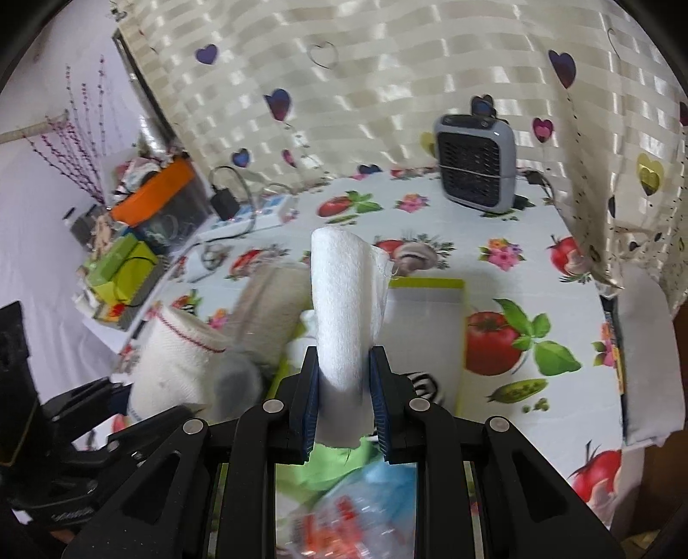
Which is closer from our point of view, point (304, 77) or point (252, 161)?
point (304, 77)

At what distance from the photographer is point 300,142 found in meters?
0.466

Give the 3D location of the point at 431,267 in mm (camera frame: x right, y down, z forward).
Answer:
(103, -25, 292)

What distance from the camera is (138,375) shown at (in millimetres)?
110

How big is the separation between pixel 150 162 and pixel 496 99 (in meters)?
0.795

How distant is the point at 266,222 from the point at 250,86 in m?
0.282

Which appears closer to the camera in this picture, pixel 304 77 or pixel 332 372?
pixel 332 372

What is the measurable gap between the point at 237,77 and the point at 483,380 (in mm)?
607

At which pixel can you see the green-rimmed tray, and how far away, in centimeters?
(430,285), 24.3 centimeters

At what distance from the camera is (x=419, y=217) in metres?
0.363

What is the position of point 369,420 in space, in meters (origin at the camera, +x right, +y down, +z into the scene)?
(0.013, 0.064, 0.117)

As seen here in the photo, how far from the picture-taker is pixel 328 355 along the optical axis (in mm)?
105

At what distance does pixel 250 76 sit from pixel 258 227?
0.311 metres

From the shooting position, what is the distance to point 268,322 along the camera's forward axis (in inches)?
9.52

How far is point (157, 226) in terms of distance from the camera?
58.8 cm

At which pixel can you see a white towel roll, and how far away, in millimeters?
(344,310), 109 millimeters

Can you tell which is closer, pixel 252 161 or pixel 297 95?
pixel 297 95

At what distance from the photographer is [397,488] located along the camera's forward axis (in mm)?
133

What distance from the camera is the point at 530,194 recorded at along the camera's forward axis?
319mm
